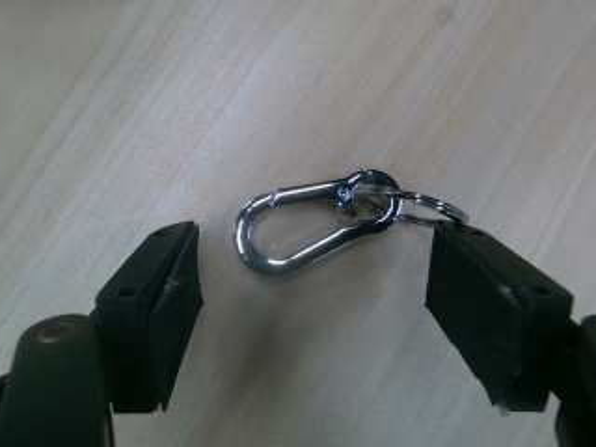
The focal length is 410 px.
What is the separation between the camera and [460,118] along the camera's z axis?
129 millimetres

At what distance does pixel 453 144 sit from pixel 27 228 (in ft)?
0.417

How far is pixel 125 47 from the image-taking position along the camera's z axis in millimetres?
113

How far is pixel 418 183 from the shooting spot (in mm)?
126

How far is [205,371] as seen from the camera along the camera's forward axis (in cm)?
11.3

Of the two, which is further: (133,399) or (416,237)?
(416,237)

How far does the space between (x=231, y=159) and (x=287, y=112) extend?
22mm

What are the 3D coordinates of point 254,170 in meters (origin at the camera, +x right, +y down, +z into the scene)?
(-0.013, -0.015, 0.117)

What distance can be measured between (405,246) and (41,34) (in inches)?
4.78

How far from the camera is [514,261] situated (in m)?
0.079

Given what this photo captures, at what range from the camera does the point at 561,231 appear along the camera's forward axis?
0.133 m

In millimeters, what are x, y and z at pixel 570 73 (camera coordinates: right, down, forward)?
(89, -49, 136)

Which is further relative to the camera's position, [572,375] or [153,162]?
[153,162]

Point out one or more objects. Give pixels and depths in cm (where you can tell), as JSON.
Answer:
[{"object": "silver carabiner", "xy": [300, 228], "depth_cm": 11.9}, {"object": "small key ring", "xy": [431, 205]}]

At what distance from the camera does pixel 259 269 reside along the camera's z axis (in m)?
0.115

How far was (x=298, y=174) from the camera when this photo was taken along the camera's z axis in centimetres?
12.0

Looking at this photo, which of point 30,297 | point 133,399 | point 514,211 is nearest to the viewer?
point 133,399

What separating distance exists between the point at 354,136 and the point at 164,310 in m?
0.078
